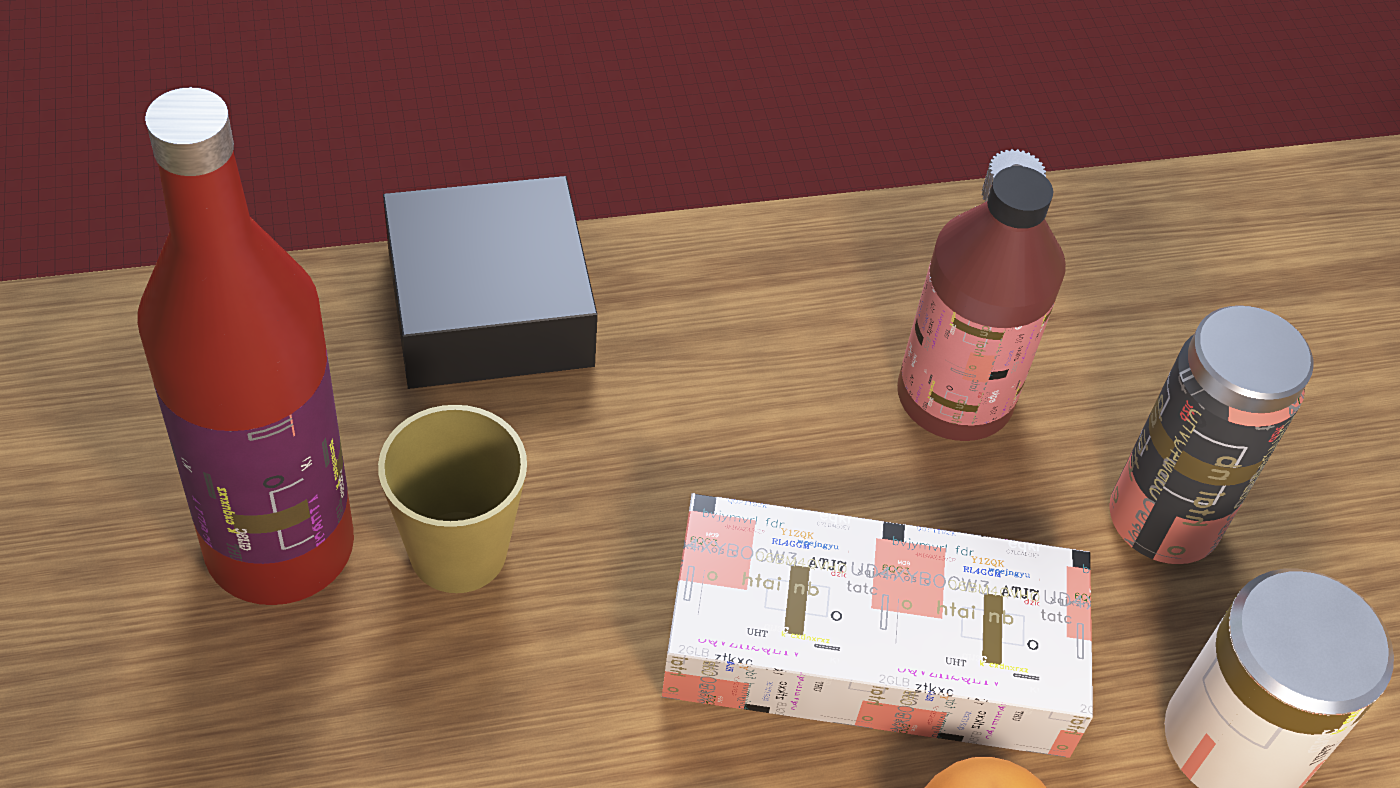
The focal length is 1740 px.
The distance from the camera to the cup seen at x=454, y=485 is 0.89 metres.
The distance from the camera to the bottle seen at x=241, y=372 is 0.72 metres.
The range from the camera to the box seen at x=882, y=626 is 0.84 metres.
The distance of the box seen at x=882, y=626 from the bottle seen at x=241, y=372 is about 0.33 metres.
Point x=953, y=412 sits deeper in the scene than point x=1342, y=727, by 0.17 metres.
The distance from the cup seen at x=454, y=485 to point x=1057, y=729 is 0.32 metres.
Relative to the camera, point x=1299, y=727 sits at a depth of 0.77 metres.
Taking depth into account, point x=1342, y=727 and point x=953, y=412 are 0.27 metres apart.
